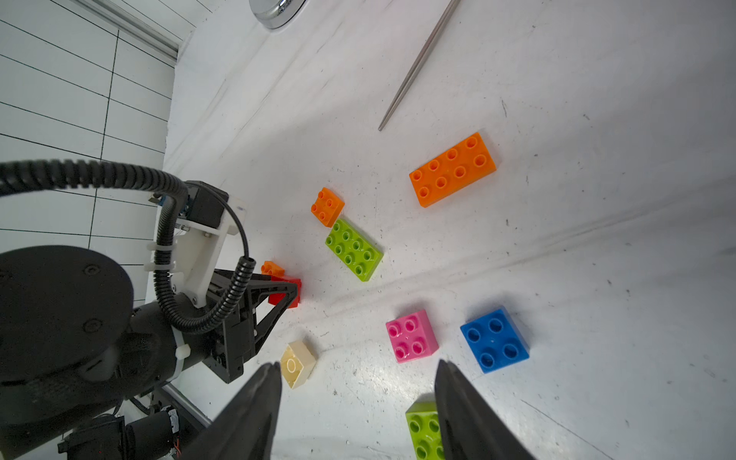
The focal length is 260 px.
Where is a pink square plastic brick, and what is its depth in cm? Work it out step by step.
Location: (410, 329)
Endpoints: (392, 344), (432, 330)
Span in pixels = √((432 - 392)² + (344 - 330)²) = 42 px
Real span ≈ 3.6 cm
Distance from the camera = focal length × real span / span in pixels = 260 × 3.6 / 42 = 22.3 cm
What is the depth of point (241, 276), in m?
0.17
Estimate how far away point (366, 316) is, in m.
0.26
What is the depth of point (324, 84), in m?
0.33
